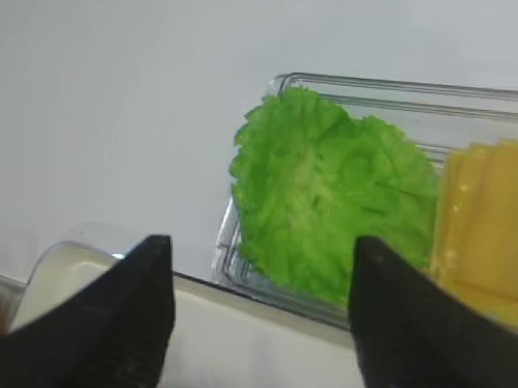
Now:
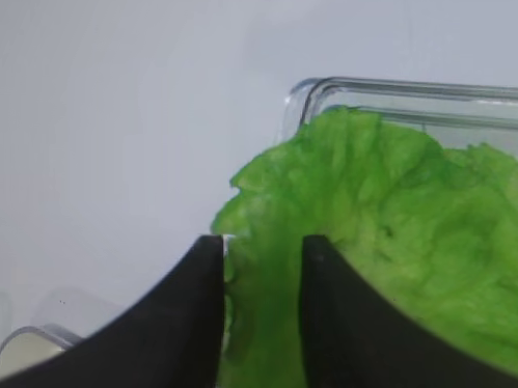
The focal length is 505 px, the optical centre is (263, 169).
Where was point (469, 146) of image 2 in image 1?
[363, 117]
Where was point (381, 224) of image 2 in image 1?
[317, 153]
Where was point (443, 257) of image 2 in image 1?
[348, 171]
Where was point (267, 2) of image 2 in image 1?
[246, 36]
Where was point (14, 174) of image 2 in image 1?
[38, 146]
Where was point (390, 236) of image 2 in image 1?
[322, 159]
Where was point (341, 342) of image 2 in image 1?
on the gripper
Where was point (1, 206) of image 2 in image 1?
[26, 169]
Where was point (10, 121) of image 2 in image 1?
[35, 107]
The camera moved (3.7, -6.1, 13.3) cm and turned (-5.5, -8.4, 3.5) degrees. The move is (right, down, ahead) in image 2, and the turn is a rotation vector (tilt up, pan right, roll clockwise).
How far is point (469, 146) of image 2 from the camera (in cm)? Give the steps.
Same point in image 1: (363, 117)
Lens distortion: small
With the camera's turn undone = (363, 117) rotated by (5.5, 8.4, -3.5) degrees = (440, 55)
Disparity in y = 55 - 146 = -91 px
Pixels from centre = 55 - 169 = -114 px
Depth = (focal length * move down - pixels from centre * move ahead) / disparity = (505 * (-6.1) - (-114) * 13.3) / (-91) = (-3080.5 - (-1516.2)) / (-91) = -1564.3 / (-91) = 17.2 cm
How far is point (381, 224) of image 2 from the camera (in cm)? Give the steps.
Same point in image 1: (317, 153)
Lens distortion: small
With the camera's turn undone = (317, 153) rotated by (5.5, 8.4, -3.5) degrees = (392, 97)
Disparity in y = 97 - 224 = -127 px
Pixels from centre = 97 - 169 = -72 px
Depth = (focal length * move down - pixels from centre * move ahead) / disparity = (505 * (-6.1) - (-72) * 13.3) / (-127) = (-3080.5 - (-957.6)) / (-127) = -2122.9 / (-127) = 16.7 cm
